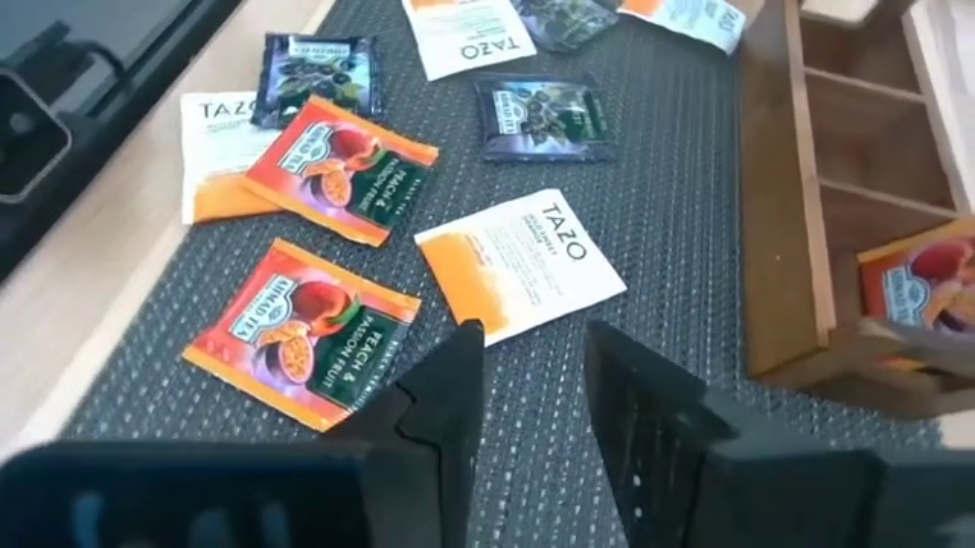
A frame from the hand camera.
fingertip offset to the tray seen at (853, 198): 156mm to the right, 9mm up and 126mm forward.
left or right from the gripper to the red tea packets seen at (299, 331): Left.
forward gap from the jaw tips along the approach axis to the red tea packets seen at (299, 331): 90mm.
